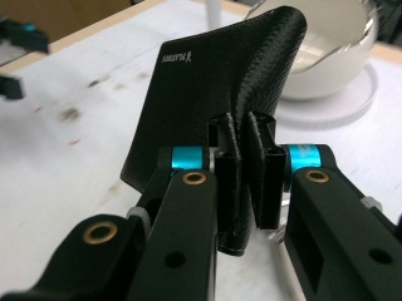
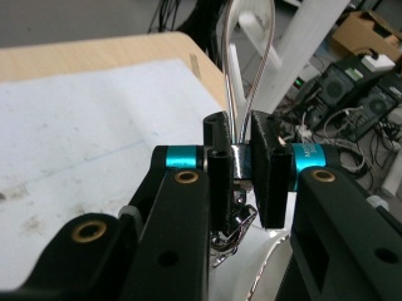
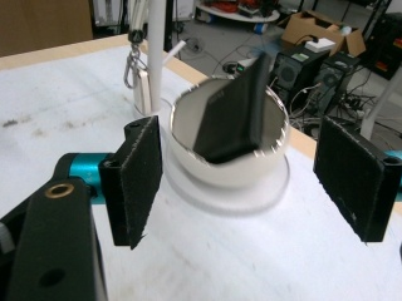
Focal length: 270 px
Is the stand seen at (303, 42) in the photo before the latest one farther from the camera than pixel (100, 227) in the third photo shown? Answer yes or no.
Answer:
no
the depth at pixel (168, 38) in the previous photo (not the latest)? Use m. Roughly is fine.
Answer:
0.50
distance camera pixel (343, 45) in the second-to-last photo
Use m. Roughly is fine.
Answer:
2.14
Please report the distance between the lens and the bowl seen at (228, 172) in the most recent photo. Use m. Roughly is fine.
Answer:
0.27
